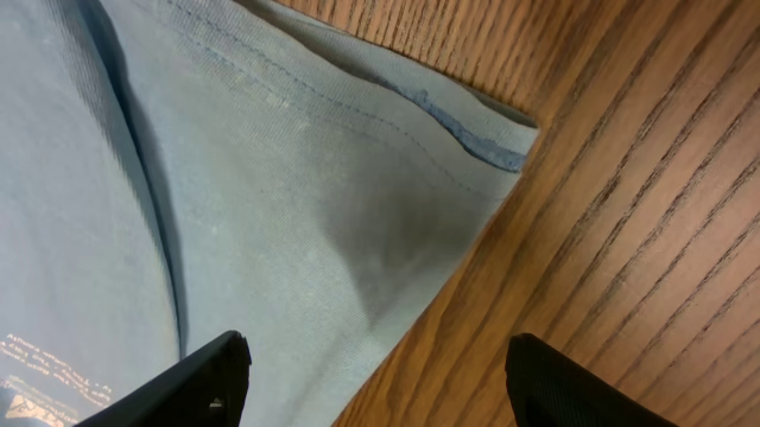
To line up with the fabric seen at (238, 178), the gripper must shift left.
Only counting the approach direction, the fabric seen at (238, 178) is forward of the fingertip plane by 6.5 cm.
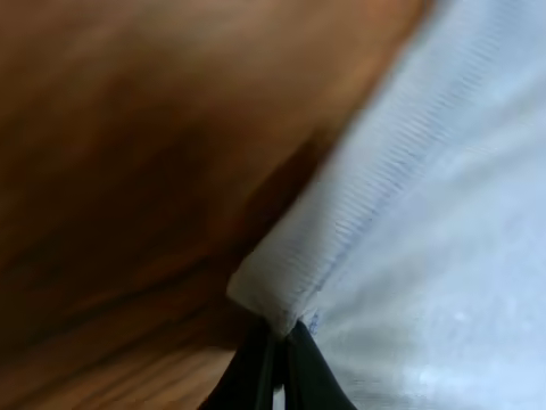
To line up with the blue cloth seen at (486, 228), the gripper must shift right.
Only counting the approach direction, the blue cloth seen at (486, 228) is forward of the fingertip plane by 1.6 cm.
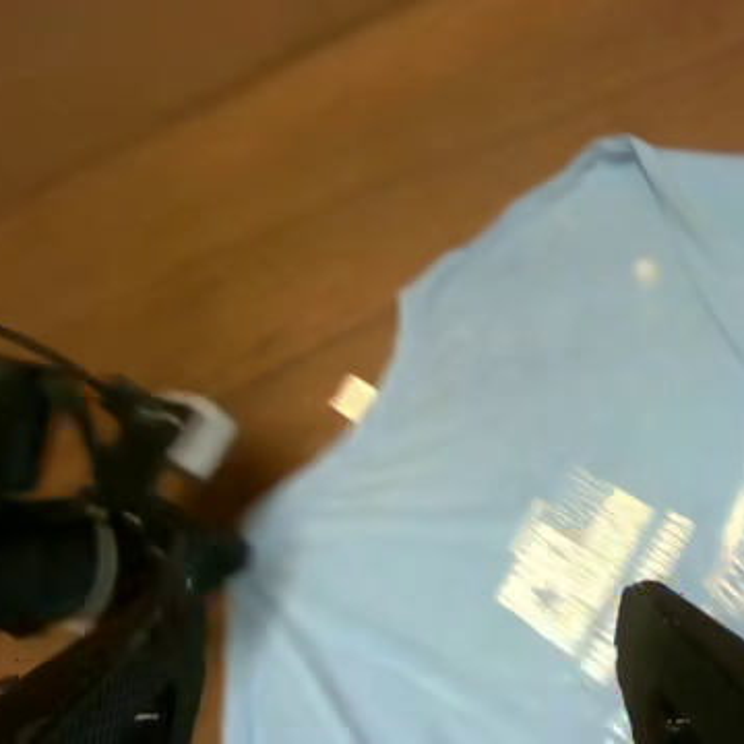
To line up with the printed lettering seen at (581, 559), the gripper must shift right.
Only counting the approach direction, the printed lettering seen at (581, 559) is forward of the fingertip plane by 22.7 cm.
